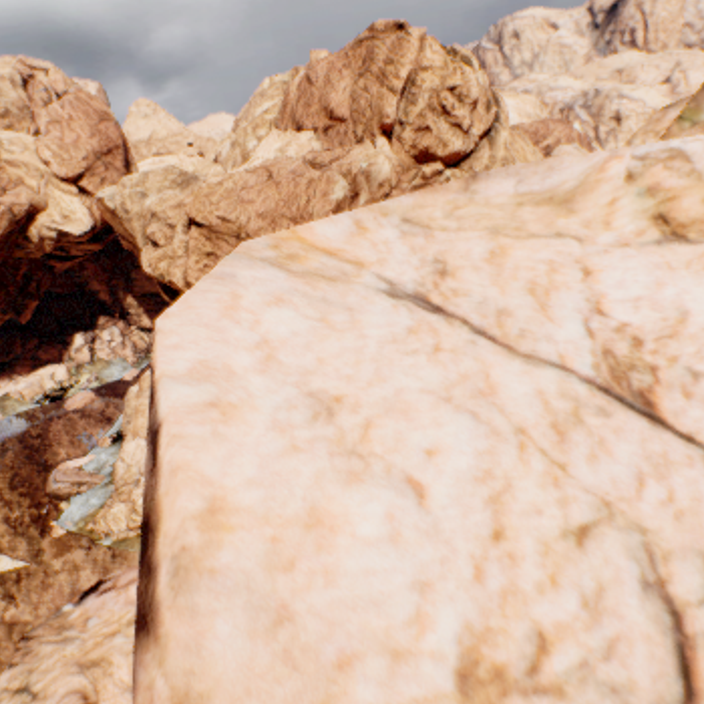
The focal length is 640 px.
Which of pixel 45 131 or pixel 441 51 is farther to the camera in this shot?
pixel 45 131

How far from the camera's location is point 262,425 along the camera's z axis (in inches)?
211

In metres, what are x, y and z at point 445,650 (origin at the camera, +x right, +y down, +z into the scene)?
(0.67, 2.17, 4.75)

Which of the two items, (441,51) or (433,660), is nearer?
(433,660)

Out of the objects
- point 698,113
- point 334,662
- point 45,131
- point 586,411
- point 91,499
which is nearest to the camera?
point 334,662

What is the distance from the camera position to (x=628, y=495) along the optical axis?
6177 millimetres

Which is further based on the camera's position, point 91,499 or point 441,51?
point 441,51

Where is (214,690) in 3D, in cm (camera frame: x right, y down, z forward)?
(-91, 221, 416)

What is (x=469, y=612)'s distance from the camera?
4981 mm

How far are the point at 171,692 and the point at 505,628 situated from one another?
8.19 ft

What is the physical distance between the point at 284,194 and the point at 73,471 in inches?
1316

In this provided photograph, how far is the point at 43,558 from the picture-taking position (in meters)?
50.3

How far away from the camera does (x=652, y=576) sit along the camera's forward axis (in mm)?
5774

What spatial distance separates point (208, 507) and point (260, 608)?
0.80m

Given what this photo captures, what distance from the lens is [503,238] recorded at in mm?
8354

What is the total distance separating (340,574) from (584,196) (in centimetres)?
632

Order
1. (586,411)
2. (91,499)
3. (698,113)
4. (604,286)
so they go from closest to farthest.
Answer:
(586,411) → (604,286) → (698,113) → (91,499)

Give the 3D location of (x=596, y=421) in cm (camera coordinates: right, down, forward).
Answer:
(240, 68, 656)

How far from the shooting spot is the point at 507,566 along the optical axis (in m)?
5.32

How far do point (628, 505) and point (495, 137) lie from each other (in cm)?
6613

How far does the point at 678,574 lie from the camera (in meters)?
5.89

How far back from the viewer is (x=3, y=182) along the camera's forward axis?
7089cm

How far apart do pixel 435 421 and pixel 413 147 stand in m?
64.1
